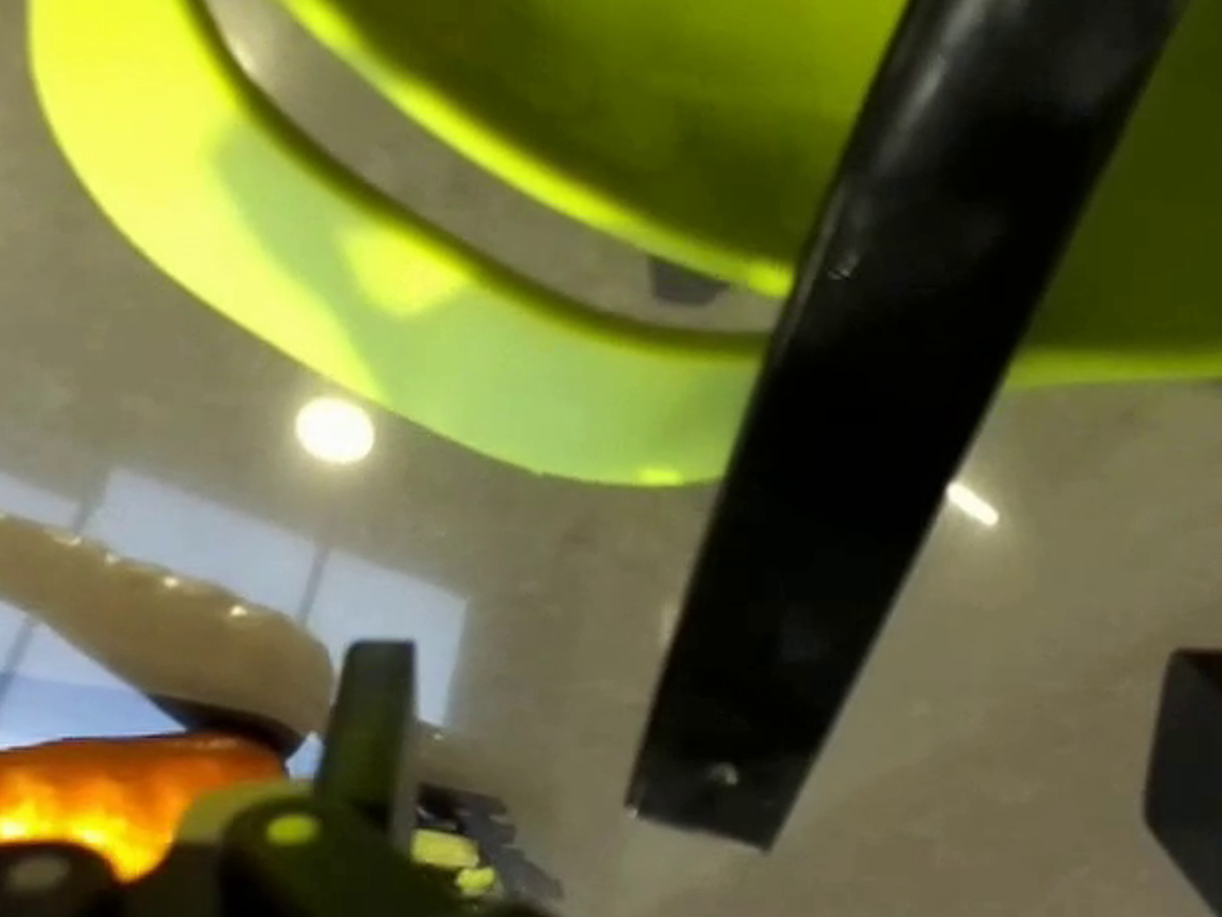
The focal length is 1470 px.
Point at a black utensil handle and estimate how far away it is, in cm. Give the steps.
Position in the image: (905, 373)
Endpoints: (807, 256), (1016, 352)
Size in the image = √((1016 − 807)² + (352 − 256)²) = 230 px
True size ≈ 1.8 cm
Depth = focal length × true size / size in the image = 1470 × 1.8 / 230 = 11.5 cm
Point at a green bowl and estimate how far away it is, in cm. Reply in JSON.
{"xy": [626, 417], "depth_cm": 16.2}
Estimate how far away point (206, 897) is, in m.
0.12
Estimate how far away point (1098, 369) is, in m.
0.14
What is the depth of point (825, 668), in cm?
13.5
